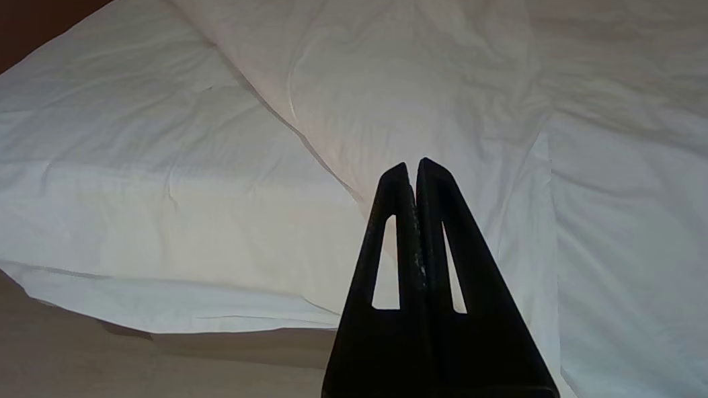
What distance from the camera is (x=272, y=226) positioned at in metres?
0.53

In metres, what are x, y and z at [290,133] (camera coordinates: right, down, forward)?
(-0.075, -0.078, 0.524)

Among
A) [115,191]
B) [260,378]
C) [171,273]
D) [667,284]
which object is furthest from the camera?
[260,378]

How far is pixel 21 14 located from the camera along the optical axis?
4.943ft

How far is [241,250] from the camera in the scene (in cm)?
57.3

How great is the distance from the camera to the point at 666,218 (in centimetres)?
40.8

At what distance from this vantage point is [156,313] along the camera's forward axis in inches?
25.49

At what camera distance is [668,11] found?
663mm

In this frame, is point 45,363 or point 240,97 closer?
point 240,97

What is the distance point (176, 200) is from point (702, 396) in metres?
0.60

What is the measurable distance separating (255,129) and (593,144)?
38.2 cm

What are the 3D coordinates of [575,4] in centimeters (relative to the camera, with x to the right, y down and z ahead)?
(37.1, -32.6, 70.6)

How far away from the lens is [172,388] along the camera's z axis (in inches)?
35.35

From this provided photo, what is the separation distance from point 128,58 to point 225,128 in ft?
0.90

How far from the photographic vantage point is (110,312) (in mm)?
667

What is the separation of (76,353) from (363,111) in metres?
0.91

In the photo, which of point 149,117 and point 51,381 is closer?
point 149,117

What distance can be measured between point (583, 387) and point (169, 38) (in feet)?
2.53

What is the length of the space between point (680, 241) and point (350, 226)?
33.0 cm

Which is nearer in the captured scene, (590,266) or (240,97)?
(590,266)

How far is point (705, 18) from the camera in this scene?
0.63 meters

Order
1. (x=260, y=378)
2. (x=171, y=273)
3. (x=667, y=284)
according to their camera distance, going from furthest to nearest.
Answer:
(x=260, y=378) → (x=171, y=273) → (x=667, y=284)

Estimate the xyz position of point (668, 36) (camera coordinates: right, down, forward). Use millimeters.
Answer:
(455, -235, 604)
